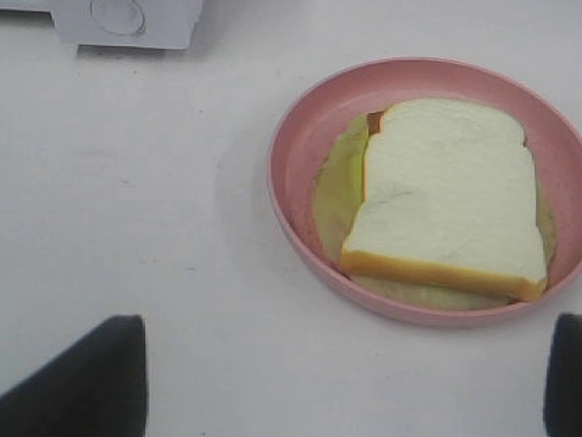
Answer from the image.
Is the pink plate at (x=302, y=150) more in the foreground than point (x=275, y=332)?
A. No
B. Yes
A
16 centimeters — is the sandwich at (x=444, y=196) closer than that to the camera?
A. No
B. Yes
A
If I'm looking through this camera, how far away is point (x=349, y=124)?
A. 82.6 centimeters
B. 46.5 centimeters
B
